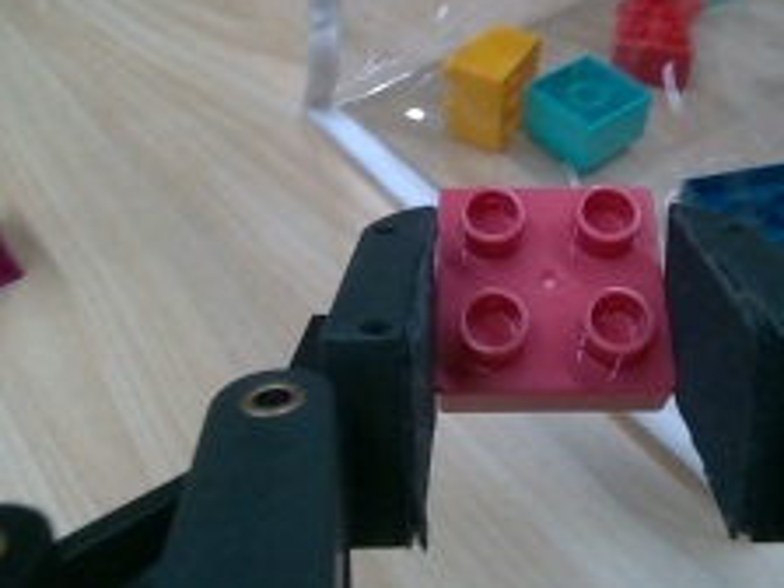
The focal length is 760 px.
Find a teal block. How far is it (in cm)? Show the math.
Position in the image: (586, 99)
Edge pixels: (550, 75), (624, 150)
Size in pixels = sqrt((624 - 550)**2 + (150 - 75)**2) = 105 px
Actual size ~ 3.7 cm
Distance = focal length * actual size / size in pixels = 760 * 3.7 / 105 = 26.8 cm
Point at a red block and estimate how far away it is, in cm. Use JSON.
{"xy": [554, 327], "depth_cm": 10.5}
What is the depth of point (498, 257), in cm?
11.5
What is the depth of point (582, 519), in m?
0.183
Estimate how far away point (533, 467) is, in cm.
19.2
